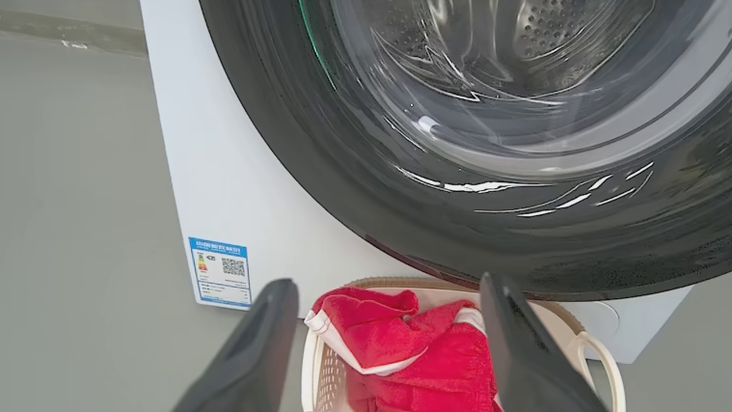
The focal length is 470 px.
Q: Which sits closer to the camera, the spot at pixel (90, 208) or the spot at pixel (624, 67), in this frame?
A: spot at pixel (624, 67)
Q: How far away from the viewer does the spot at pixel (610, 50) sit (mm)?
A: 371
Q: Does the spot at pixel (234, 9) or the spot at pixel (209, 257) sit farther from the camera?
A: spot at pixel (209, 257)
